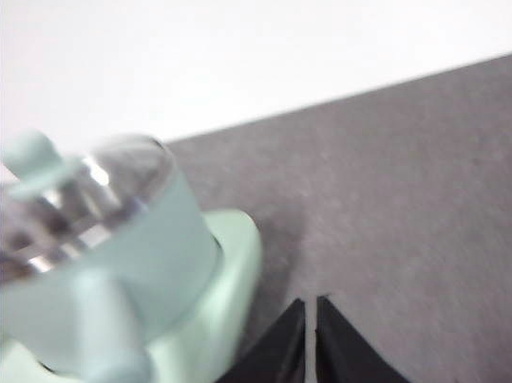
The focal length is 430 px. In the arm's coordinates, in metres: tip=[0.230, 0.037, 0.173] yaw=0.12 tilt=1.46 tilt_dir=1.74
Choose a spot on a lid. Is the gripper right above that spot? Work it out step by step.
Lid: at (66, 206)
Going straight down, the gripper lands: below the picture
Error right in the picture ≈ -0.169 m
Error up in the picture ≈ 0.156 m
Picture right, in the arm's axes = (cos(yaw), sin(yaw)) = (cos(0.12), sin(0.12)) = (0.993, 0.120)
Picture up, in the arm's axes = (-sin(yaw), cos(yaw)) = (-0.120, 0.993)
Move = error right * picture right + error up * picture up = -0.169 * (0.993, 0.120) + 0.156 * (-0.120, 0.993) = (-0.187, 0.135) m
Goal = tip + move = (0.230, 0.037) + (-0.187, 0.135) = (0.043, 0.172) m
Distance to move = sqrt((-0.187)^2 + 0.135^2) = 0.231 m
Lined up (within 0.02 m)? 0.231 >= 0.02, so no
